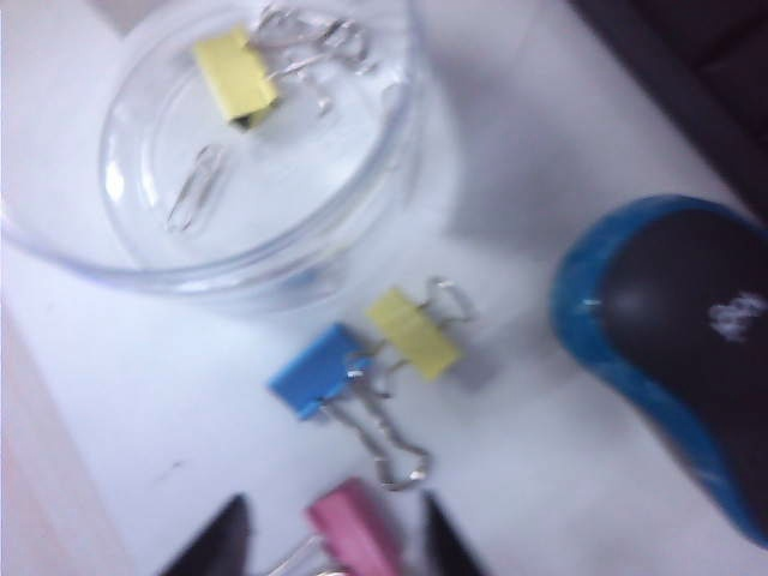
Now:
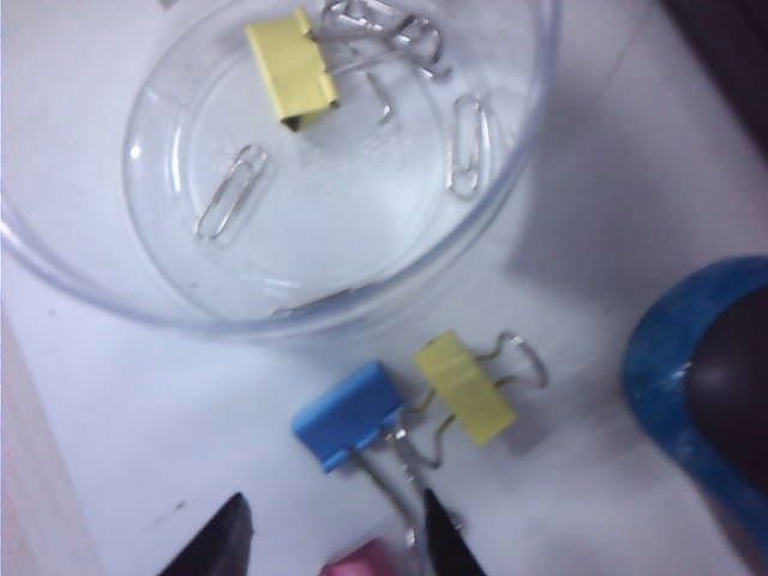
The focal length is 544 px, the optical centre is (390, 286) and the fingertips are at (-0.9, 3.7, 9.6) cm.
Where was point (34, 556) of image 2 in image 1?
[59, 541]
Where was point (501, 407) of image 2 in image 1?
[444, 347]
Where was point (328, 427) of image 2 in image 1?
[298, 380]
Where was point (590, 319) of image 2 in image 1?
[523, 269]
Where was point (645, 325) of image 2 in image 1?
[564, 265]
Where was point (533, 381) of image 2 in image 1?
[462, 317]
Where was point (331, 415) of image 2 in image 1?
[300, 370]
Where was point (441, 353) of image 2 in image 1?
[387, 306]
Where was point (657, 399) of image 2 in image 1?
[573, 322]
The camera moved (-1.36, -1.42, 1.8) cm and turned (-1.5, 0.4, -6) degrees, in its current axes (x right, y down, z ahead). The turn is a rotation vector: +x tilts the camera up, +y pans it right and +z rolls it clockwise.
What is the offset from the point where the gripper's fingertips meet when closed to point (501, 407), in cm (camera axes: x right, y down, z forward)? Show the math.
Same point in image 1: (444, 347)
Lens distortion: small
Corrected for the turn = (444, 347) rotated by (1.5, -0.4, 6) degrees = (434, 338)
Shift in y = 338 - 407 = -69 px
Pixels from centre = 338 - 286 = 52 px
Depth = (focal length * move down - pixels from centre * move ahead) / shift = (544 * (-1.42) - 52 * 1.8) / (-69) = (-772.48 - 93.6) / (-69) = -866.08 / (-69) = 12.6 cm
Right of the camera = (x - centre x) * depth / focal length = (501 - 390) * 12.6 / 544 = 2.6 cm
Down from the camera = (y - centre y) * depth / focal length = (407 - 286) * 12.6 / 544 = 2.8 cm
Offset = (right, down, depth) - fingertips = (2.6, 2.8, 12.6) - (-0.9, 3.7, 9.6) = (3.5, -0.9, 3.0) cm
Is that point where the fingertips would close? no
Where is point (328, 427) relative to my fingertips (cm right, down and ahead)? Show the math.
Same point in image 1: (298, 380)
Lens distortion: small
Corrected for the turn = (298, 380) rotated by (1.5, -0.4, 6) degrees = (286, 355)
Shift in y = 355 - 427 = -72 px
Pixels from centre = 355 - 286 = 69 px
Depth = (focal length * move down - pixels from centre * move ahead) / shift = (544 * (-1.42) - 69 * 1.8) / (-72) = (-772.48 - 124.2) / (-72) = -896.68 / (-72) = 12.5 cm
Right of the camera = (x - centre x) * depth / focal length = (328 - 390) * 12.5 / 544 = -1.4 cm
Down from the camera = (y - centre y) * depth / focal length = (427 - 286) * 12.5 / 544 = 3.2 cm
Offset = (right, down, depth) - fingertips = (-1.4, 3.2, 12.5) - (-0.9, 3.7, 9.6) = (-0.5, -0.5, 2.9) cm
Is that point where the fingertips would close? no
